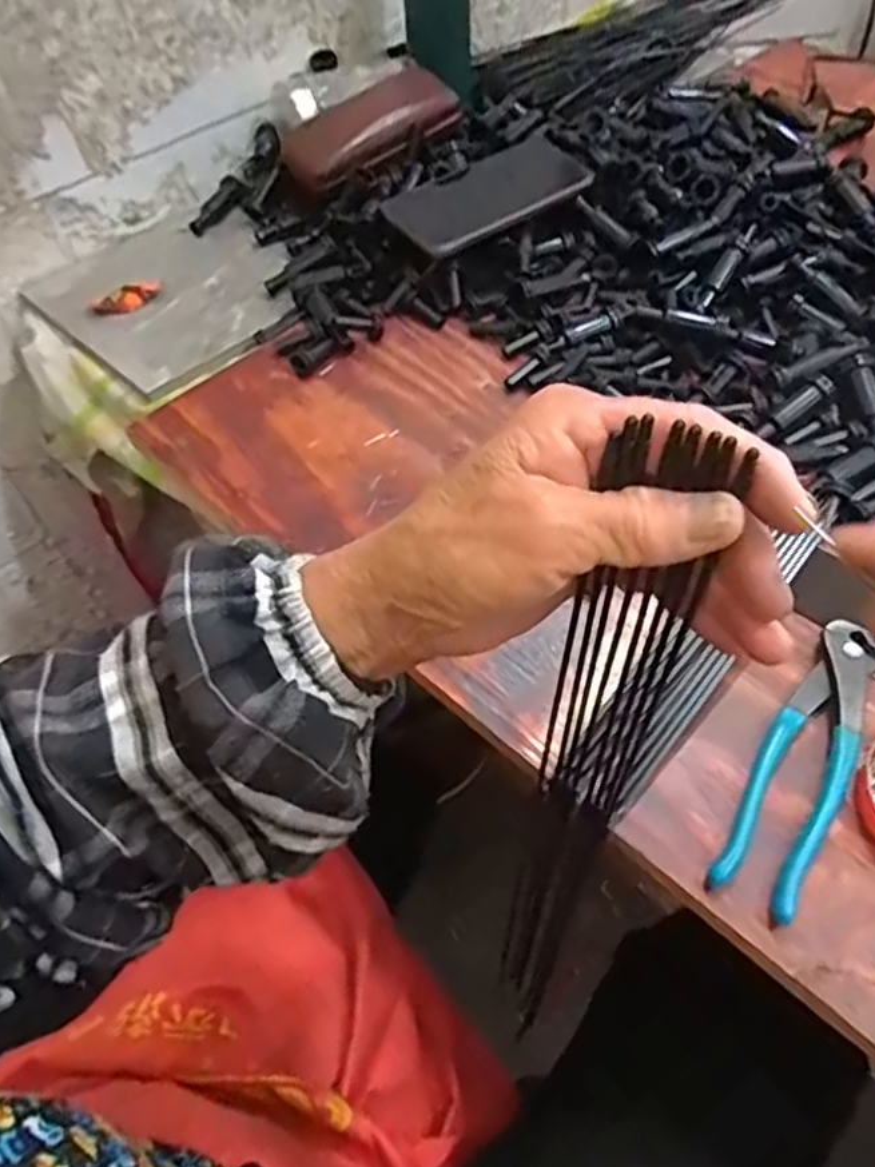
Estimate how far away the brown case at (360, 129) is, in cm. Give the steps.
Opposite edges: (289, 174), (447, 86)
Physical span ~ 15.5 cm
Span in pixels = sqrt((447 - 289)**2 + (174 - 86)**2) = 181 px
Focal length ~ 790 px
Distance = focal length * physical span / span in pixels = 790 * 15.5 / 181 = 67.7 cm
